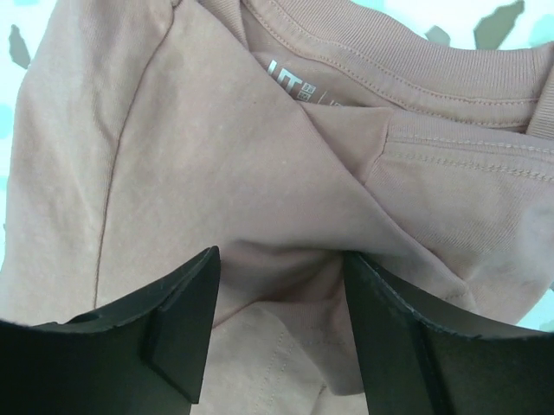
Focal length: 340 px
[request] Does the direction the gripper faces take it within 1 inch of the cloth at x=287, y=134? Answer yes or no.
[reply] no
[request] Please estimate how far the cloth at x=287, y=134 lies ahead of the gripper tips along its pointing axis. Roughly is fine. Spell it out.
[reply] one inch
